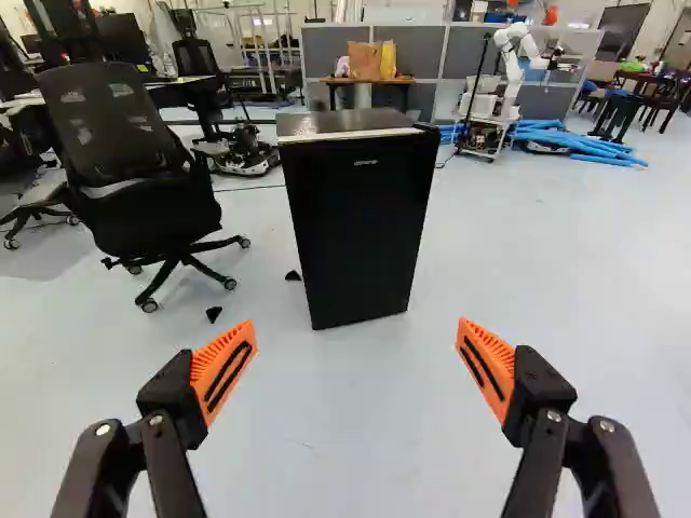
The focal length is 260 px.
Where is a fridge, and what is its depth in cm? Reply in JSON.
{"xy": [354, 221], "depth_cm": 83.9}
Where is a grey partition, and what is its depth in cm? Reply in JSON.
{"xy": [323, 54], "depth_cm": 296.9}
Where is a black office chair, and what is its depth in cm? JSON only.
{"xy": [135, 162], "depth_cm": 102.6}
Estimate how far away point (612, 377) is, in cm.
99.6
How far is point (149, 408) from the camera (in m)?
0.106
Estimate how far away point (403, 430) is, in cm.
86.3
